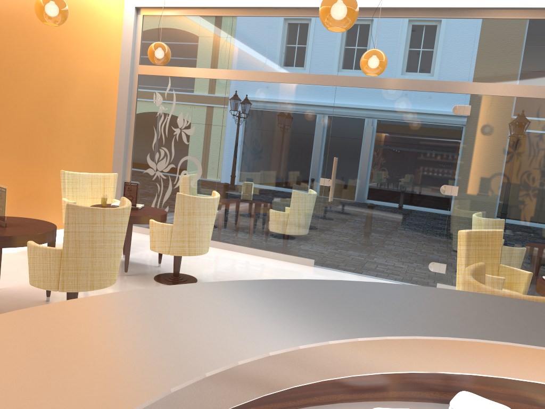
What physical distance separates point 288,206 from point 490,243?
9.21 feet

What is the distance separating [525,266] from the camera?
18.7ft

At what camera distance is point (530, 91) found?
18.2 feet

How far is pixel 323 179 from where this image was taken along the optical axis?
256 inches

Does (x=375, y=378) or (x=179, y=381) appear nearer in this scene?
(x=179, y=381)

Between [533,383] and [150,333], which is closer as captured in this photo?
[150,333]

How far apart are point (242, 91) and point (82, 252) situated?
405cm

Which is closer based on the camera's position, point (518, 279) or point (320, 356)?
point (320, 356)

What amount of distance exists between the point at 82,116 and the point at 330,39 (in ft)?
12.1

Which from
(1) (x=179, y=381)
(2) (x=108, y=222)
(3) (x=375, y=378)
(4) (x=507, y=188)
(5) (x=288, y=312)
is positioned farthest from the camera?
(4) (x=507, y=188)

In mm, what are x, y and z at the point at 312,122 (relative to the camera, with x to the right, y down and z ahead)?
(546, -1133, 6501)

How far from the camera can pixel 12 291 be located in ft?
14.3

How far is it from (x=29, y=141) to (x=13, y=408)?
6.07 metres

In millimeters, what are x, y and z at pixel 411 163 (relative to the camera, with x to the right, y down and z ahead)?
(1794, -525, 6082)

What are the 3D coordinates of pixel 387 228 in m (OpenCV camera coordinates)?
(1.52, 0.31, 6.24)

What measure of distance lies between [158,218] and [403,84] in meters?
3.49

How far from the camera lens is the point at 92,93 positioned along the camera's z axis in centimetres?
696

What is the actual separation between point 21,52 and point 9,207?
1907 mm

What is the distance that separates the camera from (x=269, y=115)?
264 inches

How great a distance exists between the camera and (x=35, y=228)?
12.9ft

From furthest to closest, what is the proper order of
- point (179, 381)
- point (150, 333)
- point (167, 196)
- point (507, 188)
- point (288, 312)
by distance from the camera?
point (167, 196)
point (507, 188)
point (288, 312)
point (150, 333)
point (179, 381)

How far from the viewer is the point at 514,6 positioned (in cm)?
549

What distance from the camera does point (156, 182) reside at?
7.43 metres
